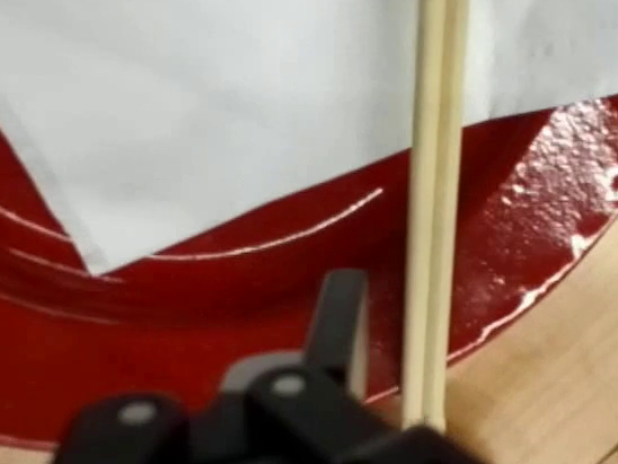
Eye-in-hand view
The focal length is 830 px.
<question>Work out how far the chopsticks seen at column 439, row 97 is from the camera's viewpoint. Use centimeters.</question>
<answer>20.4cm</answer>
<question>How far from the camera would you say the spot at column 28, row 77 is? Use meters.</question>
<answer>0.203m</answer>
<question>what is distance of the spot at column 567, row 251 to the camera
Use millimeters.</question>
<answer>225mm</answer>
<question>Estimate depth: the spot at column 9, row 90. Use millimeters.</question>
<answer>204mm</answer>
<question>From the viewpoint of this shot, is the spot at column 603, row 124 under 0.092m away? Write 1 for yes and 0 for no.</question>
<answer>0</answer>
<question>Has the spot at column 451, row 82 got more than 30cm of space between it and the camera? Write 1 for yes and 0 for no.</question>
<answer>0</answer>
